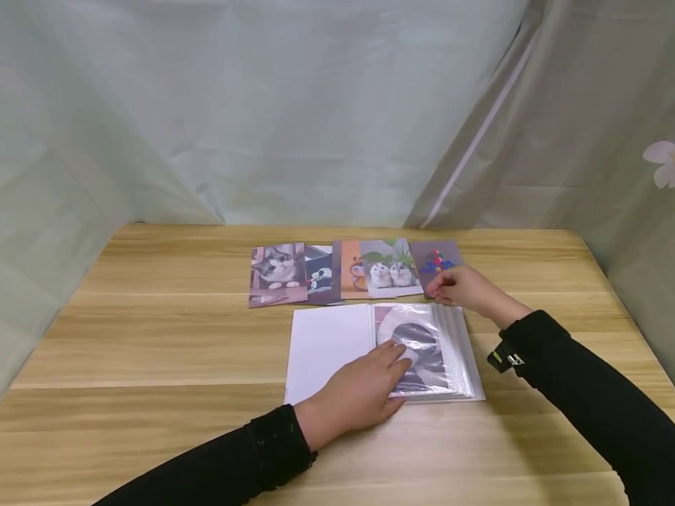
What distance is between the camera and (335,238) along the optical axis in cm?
70.5

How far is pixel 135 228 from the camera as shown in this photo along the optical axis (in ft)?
2.453

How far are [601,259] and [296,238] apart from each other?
2.136 ft

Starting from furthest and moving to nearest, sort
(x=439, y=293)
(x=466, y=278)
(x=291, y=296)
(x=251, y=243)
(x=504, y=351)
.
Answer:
(x=251, y=243) > (x=291, y=296) > (x=439, y=293) > (x=466, y=278) > (x=504, y=351)

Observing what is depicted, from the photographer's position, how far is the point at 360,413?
0.387 metres

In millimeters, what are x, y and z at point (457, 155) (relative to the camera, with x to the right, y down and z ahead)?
(206, -186, 553)

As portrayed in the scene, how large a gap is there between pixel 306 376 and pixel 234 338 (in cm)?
14.3

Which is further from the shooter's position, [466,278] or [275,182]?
[275,182]

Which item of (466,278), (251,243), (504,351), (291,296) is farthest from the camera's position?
(251,243)

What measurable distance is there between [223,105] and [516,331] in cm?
54.7

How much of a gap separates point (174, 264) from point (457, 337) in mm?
545

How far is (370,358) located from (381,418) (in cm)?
8.1

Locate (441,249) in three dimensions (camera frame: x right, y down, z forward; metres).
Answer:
(0.220, -0.009, 0.680)

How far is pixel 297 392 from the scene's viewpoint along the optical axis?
49.2 cm

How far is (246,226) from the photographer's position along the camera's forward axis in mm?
737

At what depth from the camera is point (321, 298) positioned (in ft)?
1.973

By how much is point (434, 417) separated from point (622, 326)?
40.1 cm

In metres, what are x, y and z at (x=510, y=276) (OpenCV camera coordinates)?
(0.346, 0.052, 0.628)

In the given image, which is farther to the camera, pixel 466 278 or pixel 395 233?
pixel 395 233

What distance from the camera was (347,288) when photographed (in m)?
0.618

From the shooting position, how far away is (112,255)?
708 millimetres

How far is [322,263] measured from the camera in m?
0.663
